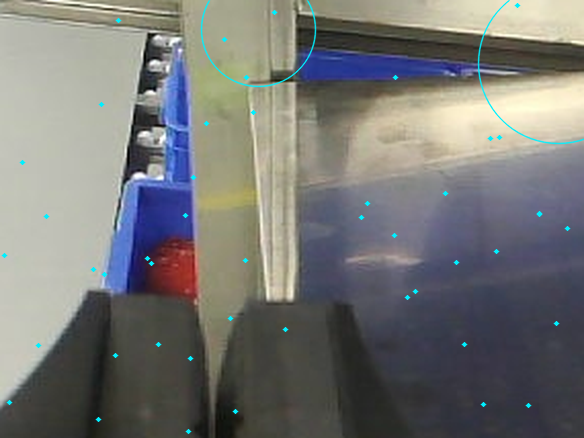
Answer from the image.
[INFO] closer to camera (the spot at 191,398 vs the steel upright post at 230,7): The spot at 191,398.
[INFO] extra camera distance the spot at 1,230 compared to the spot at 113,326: 161.3 centimetres.
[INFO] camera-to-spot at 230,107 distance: 56.5 centimetres.
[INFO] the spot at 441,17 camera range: 57.1 centimetres.
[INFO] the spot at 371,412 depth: 9.8 centimetres.
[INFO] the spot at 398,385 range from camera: 33.1 centimetres.
